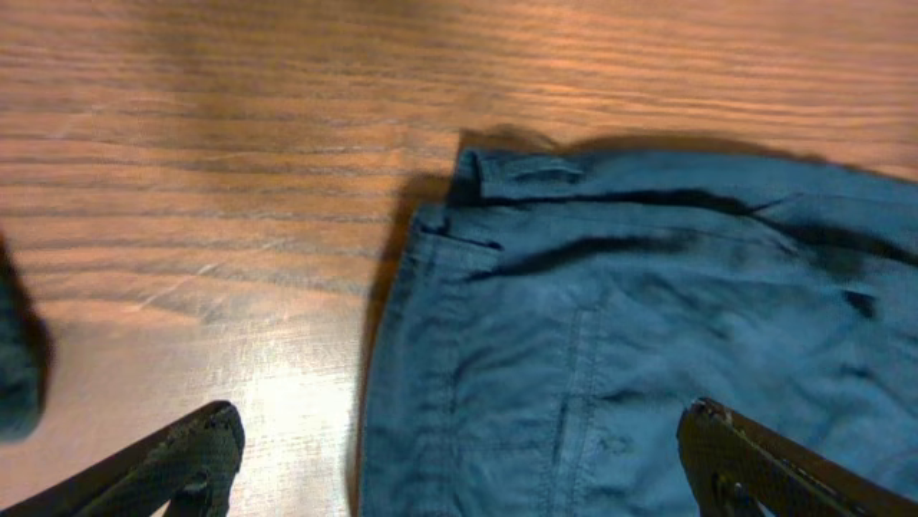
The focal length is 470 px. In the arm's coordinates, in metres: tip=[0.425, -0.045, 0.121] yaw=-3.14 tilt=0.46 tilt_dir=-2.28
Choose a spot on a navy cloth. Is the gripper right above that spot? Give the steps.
Navy cloth: at (628, 282)
Spot straight below the gripper: (376, 300)
Offset right in the picture ≈ 0.126 m
Offset up in the picture ≈ 0.007 m
Picture right, in the arm's axes = (cos(yaw), sin(yaw)) = (cos(-3.14), sin(-3.14)) = (-1.000, -0.002)
Picture up, in the arm's axes = (-sin(yaw), cos(yaw)) = (0.002, -1.000)
Move = offset right * picture right + offset up * picture up = 0.126 * (-1.000, -0.002) + 0.007 * (0.002, -1.000) = (-0.126, -0.007) m
New position = tip + move = (0.425, -0.045) + (-0.126, -0.007) = (0.299, -0.052) m
Length of the move = sqrt((-0.126)^2 + (-0.007)^2) = 0.126 m
Lined up (within 0.02 m)? 0.126 >= 0.02, so no
